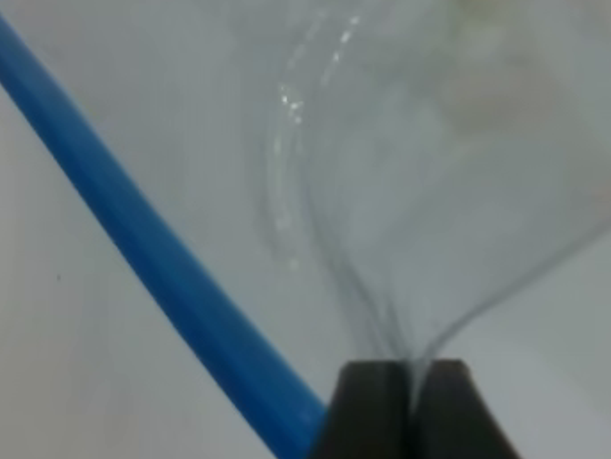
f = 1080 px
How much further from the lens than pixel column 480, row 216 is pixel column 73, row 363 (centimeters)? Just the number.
11.9
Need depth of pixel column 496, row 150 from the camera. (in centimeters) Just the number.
22.6
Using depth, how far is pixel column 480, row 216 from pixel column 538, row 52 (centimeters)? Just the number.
3.7
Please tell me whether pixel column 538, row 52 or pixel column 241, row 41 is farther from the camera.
pixel column 241, row 41
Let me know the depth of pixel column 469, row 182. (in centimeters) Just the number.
23.0
